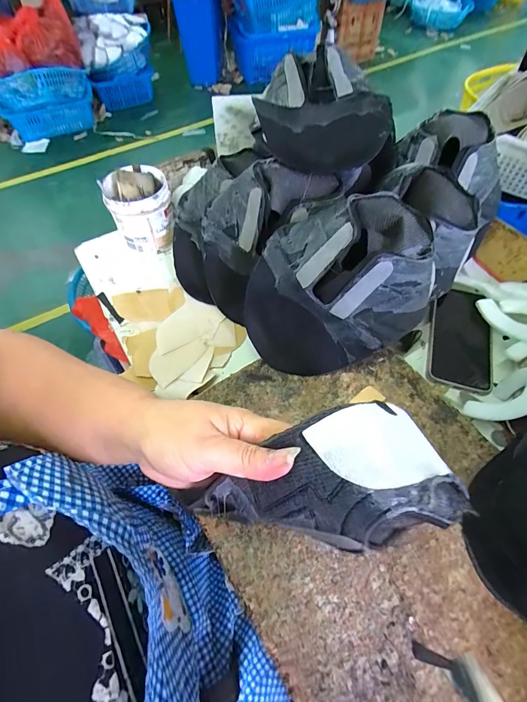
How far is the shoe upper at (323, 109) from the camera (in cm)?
42.6
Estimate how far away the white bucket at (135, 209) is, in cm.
54.2
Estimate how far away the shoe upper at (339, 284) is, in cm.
40.0
